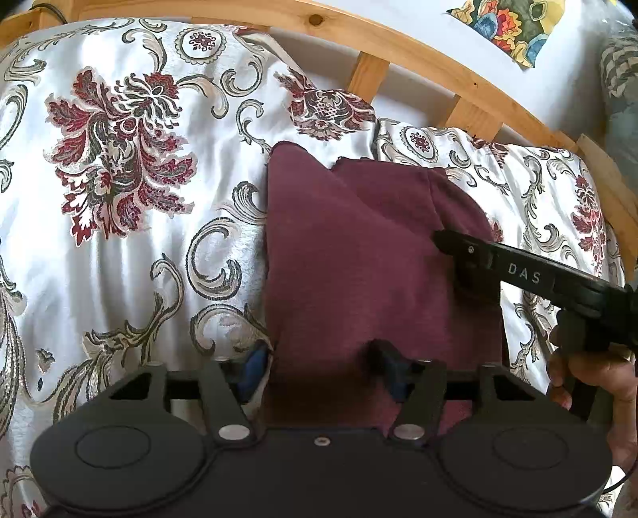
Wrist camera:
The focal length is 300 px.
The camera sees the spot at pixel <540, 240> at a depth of 357 millimetres.
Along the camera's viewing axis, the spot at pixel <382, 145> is 339 millimetres out.
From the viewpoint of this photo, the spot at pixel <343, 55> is 356 millimetres away.
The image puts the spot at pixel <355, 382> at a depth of 140 millimetres.
